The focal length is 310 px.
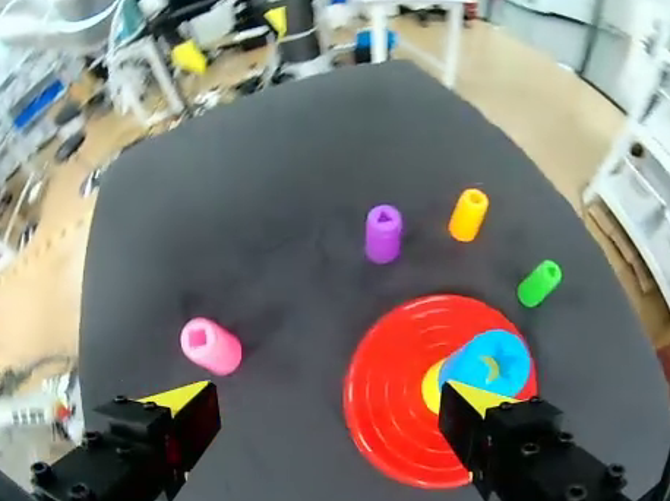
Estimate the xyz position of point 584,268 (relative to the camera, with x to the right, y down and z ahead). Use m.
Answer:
(0.290, 0.013, 0.274)

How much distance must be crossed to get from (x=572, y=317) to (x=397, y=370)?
0.202 metres

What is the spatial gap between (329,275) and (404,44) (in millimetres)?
2620

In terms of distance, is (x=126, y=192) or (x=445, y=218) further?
(x=126, y=192)

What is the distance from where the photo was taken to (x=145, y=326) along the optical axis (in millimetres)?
297

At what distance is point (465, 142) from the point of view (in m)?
0.393

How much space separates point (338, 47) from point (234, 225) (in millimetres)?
2263

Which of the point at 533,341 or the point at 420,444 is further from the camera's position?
the point at 533,341

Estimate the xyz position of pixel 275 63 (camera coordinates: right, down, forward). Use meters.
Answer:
(-0.407, -1.304, 1.831)

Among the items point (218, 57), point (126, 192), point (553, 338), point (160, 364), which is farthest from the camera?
point (218, 57)

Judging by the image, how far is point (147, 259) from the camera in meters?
0.347

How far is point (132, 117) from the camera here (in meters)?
2.236

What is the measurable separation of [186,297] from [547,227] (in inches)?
16.79

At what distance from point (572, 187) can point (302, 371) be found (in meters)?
1.645

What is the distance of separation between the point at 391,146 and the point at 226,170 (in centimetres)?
23.2

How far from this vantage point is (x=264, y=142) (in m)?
0.436

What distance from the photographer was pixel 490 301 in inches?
10.80

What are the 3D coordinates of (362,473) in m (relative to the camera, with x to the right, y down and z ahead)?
(0.022, 0.183, 0.205)

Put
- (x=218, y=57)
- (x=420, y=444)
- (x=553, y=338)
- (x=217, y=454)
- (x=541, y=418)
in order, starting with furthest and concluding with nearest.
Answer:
1. (x=218, y=57)
2. (x=553, y=338)
3. (x=217, y=454)
4. (x=420, y=444)
5. (x=541, y=418)

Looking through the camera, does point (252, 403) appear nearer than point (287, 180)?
Yes

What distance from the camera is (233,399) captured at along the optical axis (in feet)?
0.818

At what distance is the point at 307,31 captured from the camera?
152.2 cm

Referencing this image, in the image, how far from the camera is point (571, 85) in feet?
5.884
